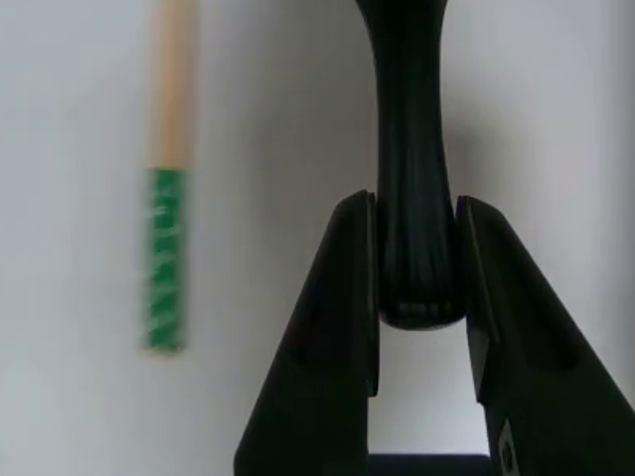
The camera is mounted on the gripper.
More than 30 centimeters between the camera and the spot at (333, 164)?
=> no
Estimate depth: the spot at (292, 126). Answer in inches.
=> 7.7
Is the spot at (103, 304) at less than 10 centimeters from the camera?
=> no
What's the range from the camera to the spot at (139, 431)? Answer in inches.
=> 8.5
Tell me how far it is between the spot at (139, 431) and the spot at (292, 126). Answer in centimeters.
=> 13.5
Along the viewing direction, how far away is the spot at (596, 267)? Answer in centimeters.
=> 18.6
